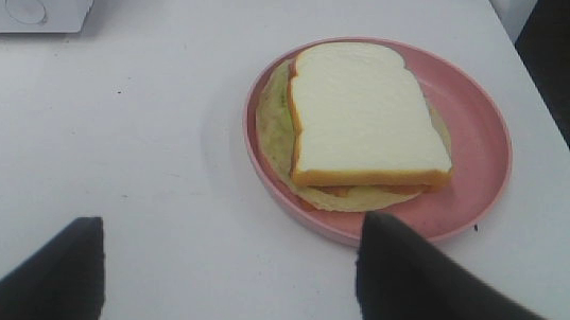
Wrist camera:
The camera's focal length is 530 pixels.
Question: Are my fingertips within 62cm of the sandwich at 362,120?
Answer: Yep

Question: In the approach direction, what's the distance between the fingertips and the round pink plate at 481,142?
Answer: The round pink plate at 481,142 is 29.3cm ahead.

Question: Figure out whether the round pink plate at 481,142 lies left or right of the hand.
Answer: Looks like right.

